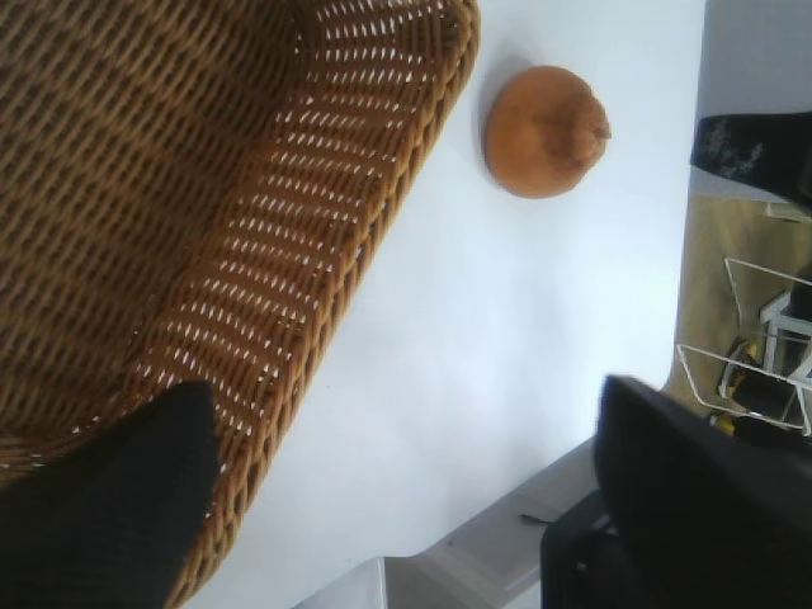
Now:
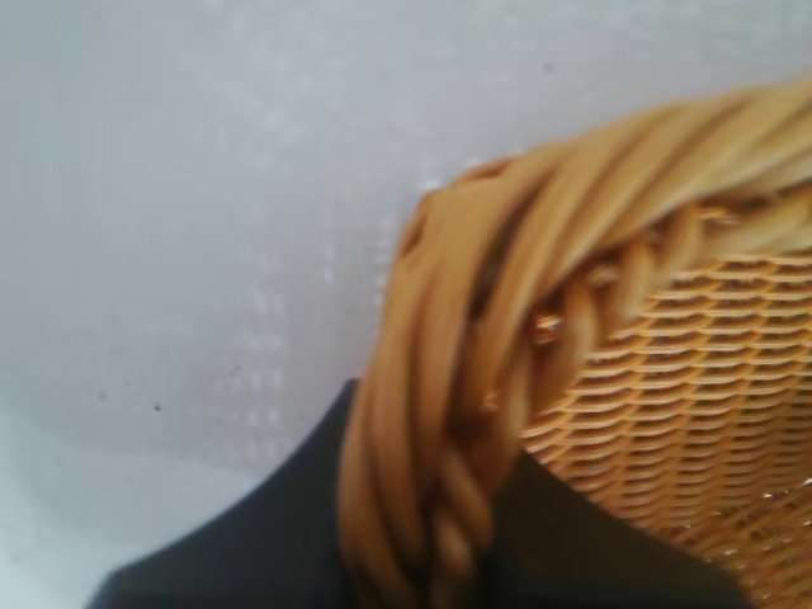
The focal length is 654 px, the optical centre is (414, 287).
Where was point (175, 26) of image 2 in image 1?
out of view
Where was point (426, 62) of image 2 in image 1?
out of view
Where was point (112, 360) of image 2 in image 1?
out of view
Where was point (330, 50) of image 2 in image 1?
out of view
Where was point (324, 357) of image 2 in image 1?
out of view
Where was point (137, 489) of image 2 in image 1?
out of view
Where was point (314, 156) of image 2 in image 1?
out of view
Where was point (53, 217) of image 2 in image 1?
out of view
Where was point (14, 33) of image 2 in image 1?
out of view
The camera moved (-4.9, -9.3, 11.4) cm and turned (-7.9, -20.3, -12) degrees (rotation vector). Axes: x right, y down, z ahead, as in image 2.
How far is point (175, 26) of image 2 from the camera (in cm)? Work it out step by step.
In image 1: out of view, so can't triangulate
Estimated depth ~ 13.1 cm
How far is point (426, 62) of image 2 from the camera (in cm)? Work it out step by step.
In image 1: out of view, so can't triangulate
Estimated depth ~ 15.0 cm
